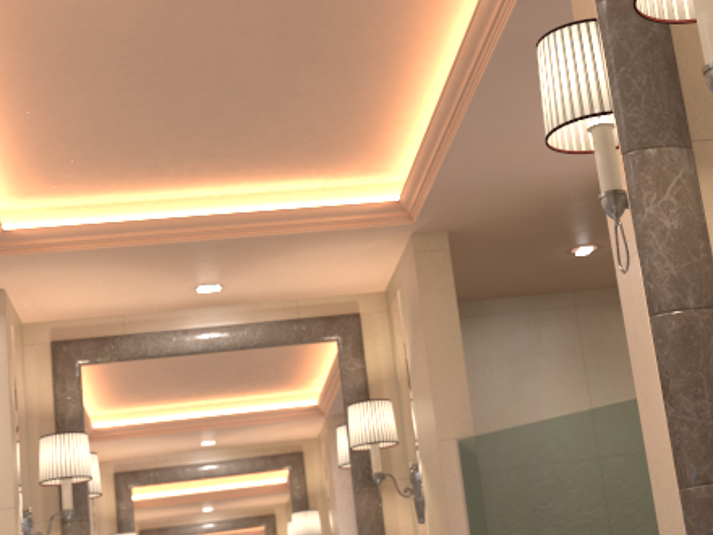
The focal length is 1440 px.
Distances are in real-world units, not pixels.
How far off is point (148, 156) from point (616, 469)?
694 millimetres

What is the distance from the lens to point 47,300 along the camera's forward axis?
174 centimetres

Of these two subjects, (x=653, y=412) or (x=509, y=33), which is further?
(x=509, y=33)

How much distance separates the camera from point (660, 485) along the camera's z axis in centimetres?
175

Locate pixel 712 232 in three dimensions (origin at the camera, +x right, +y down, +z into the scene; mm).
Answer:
(471, -46, 1870)

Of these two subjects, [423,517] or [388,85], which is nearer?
[423,517]

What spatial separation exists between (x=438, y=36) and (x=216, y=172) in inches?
13.6

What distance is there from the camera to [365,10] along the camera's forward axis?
189cm

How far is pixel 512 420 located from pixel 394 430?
0.48ft

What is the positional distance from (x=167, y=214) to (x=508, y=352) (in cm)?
45

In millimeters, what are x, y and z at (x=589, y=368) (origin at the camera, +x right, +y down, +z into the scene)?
(291, 127, 1784)

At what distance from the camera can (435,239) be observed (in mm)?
1810

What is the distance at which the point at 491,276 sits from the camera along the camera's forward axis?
5.92ft

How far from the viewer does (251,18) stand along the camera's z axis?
1.87 metres

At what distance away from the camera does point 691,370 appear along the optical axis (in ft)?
5.83

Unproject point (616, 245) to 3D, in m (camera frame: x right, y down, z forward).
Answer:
(0.33, -0.03, 1.83)

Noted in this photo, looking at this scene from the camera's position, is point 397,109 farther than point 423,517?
Yes

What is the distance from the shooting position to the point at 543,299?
5.92 ft

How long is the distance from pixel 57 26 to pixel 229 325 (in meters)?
0.44

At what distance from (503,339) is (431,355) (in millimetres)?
93

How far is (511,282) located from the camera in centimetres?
180
